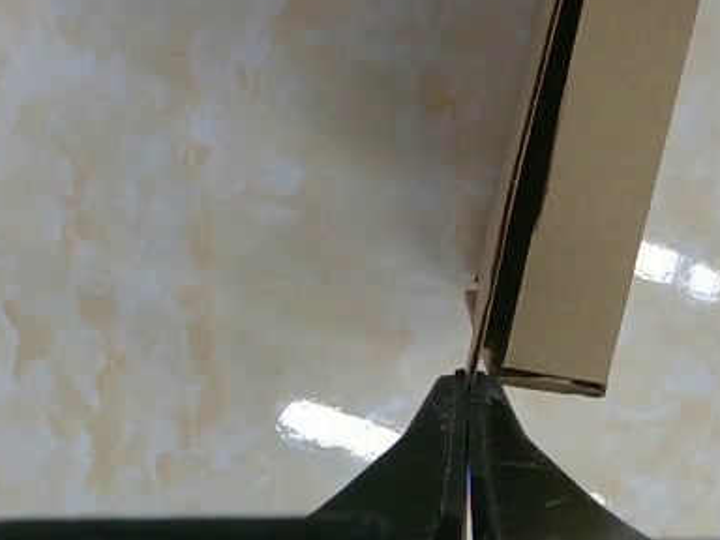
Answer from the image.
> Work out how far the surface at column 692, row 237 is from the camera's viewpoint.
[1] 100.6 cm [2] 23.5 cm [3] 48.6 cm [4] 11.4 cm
[2] 23.5 cm
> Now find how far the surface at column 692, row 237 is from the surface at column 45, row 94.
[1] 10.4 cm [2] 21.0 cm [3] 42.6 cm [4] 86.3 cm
[2] 21.0 cm
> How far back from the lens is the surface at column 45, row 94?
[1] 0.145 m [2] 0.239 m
[2] 0.239 m
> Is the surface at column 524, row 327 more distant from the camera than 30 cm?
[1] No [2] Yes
[1] No
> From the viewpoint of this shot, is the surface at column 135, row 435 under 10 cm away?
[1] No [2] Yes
[1] No
